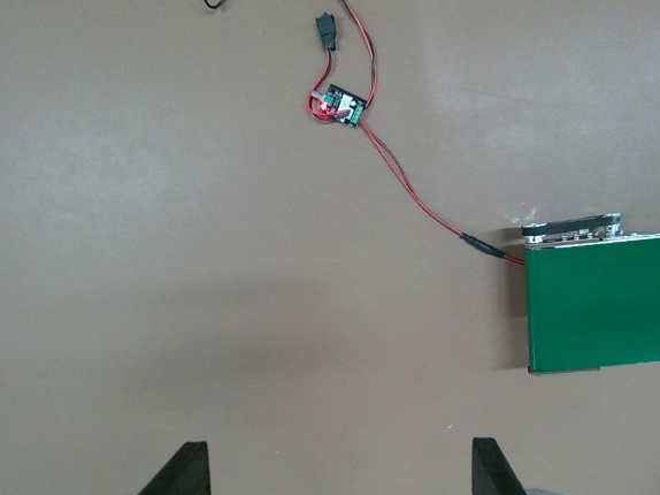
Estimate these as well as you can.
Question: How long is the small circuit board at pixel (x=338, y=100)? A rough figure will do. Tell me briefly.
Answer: Probably 2 in.

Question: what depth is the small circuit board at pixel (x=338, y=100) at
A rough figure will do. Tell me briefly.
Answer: Roughly 21 in from the viewpoint.

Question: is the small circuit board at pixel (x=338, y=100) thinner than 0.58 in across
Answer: no

